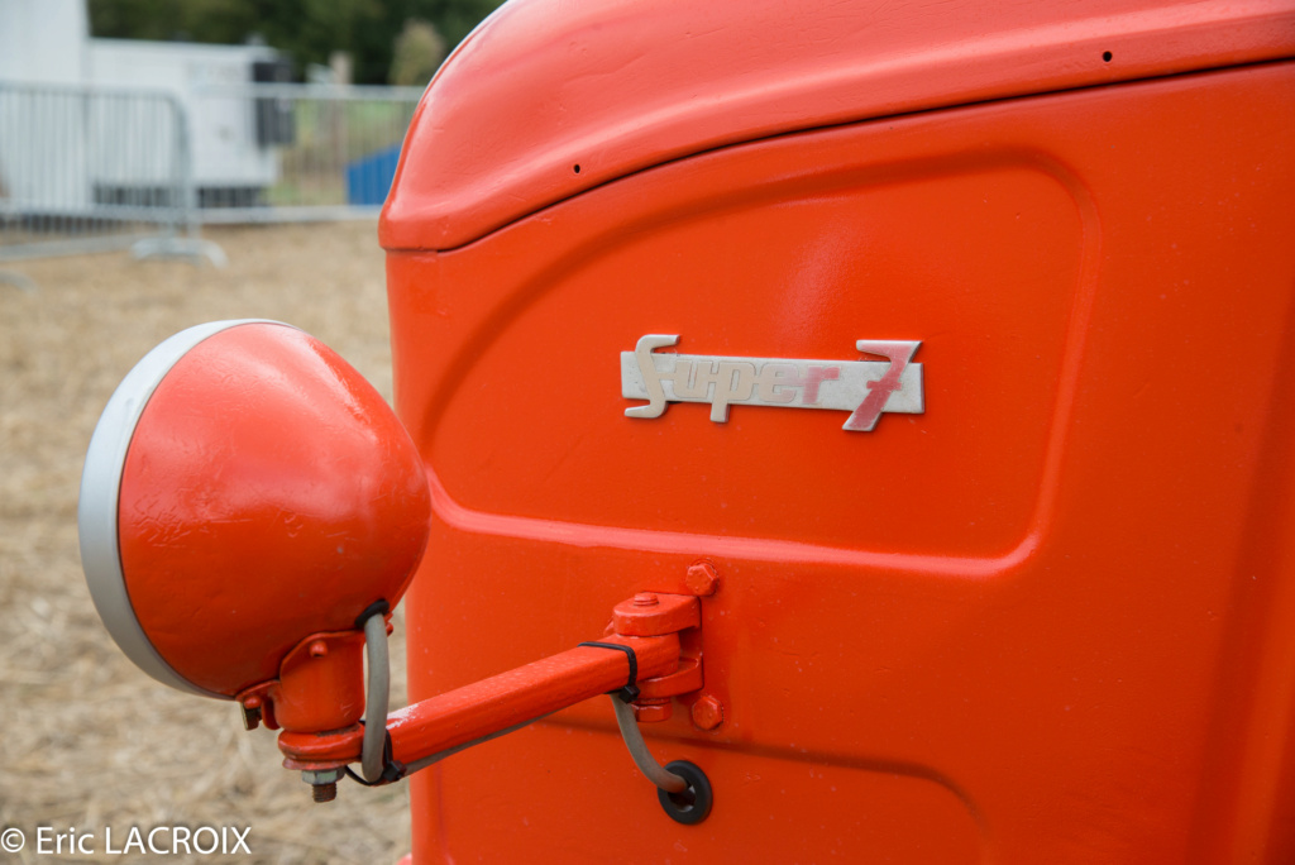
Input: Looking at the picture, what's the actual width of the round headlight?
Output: 16.3 cm
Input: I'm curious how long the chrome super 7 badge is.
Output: 15.1 cm
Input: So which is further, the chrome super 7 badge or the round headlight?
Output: The chrome super 7 badge
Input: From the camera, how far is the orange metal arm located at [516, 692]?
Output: 87.0 cm
